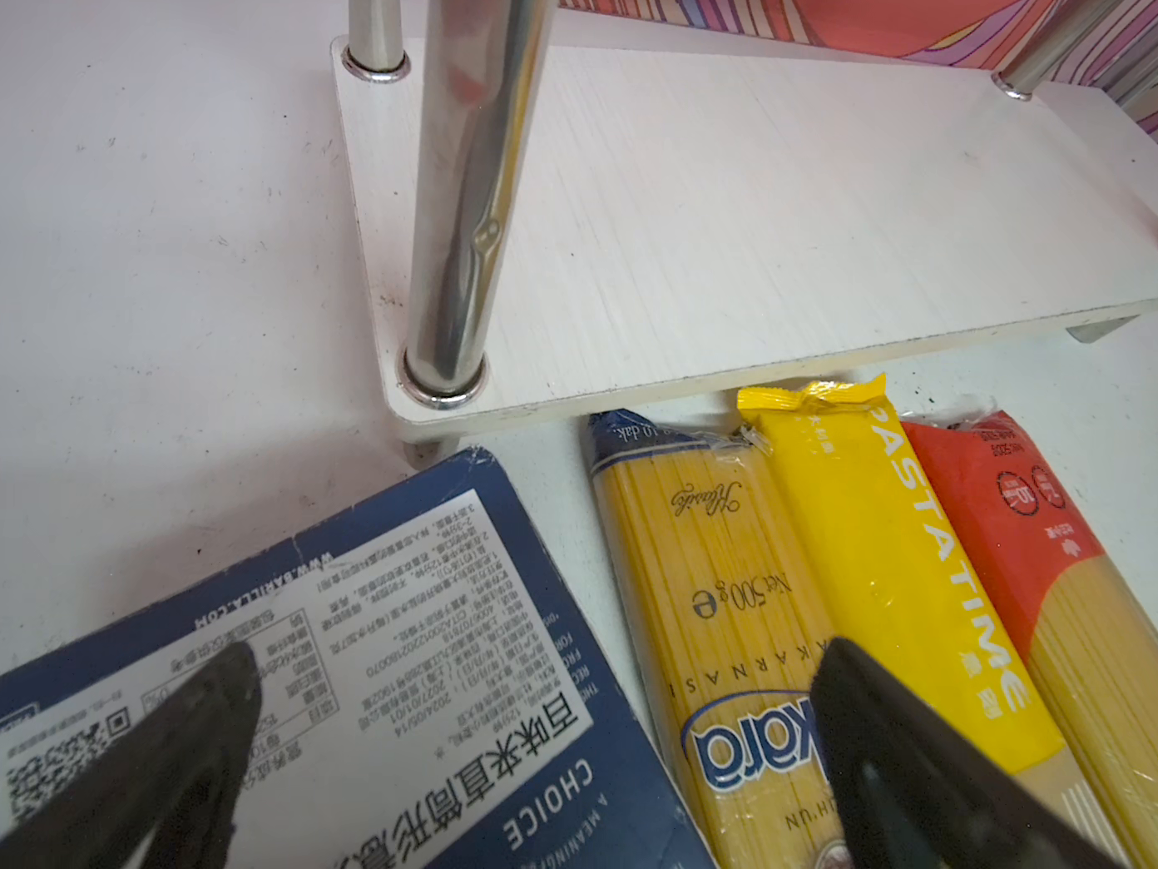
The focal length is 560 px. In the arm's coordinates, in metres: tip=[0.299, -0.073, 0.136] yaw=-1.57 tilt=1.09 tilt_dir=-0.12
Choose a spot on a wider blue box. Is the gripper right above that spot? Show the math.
Wider blue box: at (453, 742)
Spot straight below the gripper: (478, 708)
Gap right in the picture ≈ -0.006 m
Gap up in the picture ≈ -0.007 m
Picture right, in the arm's axes = (cos(yaw), sin(yaw)) = (cos(-1.57), sin(-1.57)) = (0.001, -1.000)
Picture up, in the arm's axes = (-sin(yaw), cos(yaw)) = (1.000, 0.001)
Move = gap right * picture right + gap up * picture up = -0.006 * (0.001, -1.000) + (-0.007) * (1.000, 0.001) = (-0.007, 0.006) m
New position = tip + move = (0.299, -0.073) + (-0.007, 0.006) = (0.292, -0.067) m
Length of the move = sqrt((-0.007)^2 + 0.006^2) = 0.009 m
Lined up (within 0.02 m)? 0.009 < 0.02, so yes
